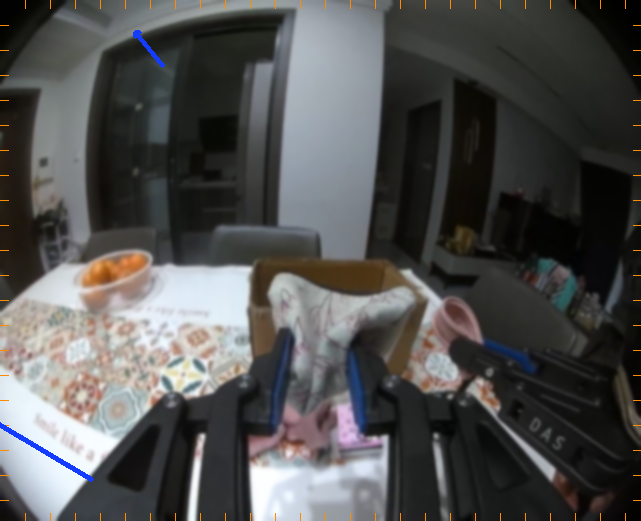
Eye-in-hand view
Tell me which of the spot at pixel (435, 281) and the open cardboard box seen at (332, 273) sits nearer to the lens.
The nearer one is the open cardboard box seen at (332, 273).

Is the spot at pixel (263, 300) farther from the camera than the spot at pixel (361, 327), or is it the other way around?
That would be the spot at pixel (263, 300).

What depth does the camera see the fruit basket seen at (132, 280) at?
It's 18.4 inches away.

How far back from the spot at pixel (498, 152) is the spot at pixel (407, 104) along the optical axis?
It's 32.0 inches deeper.

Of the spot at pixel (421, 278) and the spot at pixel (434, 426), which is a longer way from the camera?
The spot at pixel (421, 278) is the farther one.

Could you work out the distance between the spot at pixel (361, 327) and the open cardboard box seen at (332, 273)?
It's about 12.4 inches.

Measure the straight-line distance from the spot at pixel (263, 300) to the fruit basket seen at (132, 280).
About 13.8 inches.

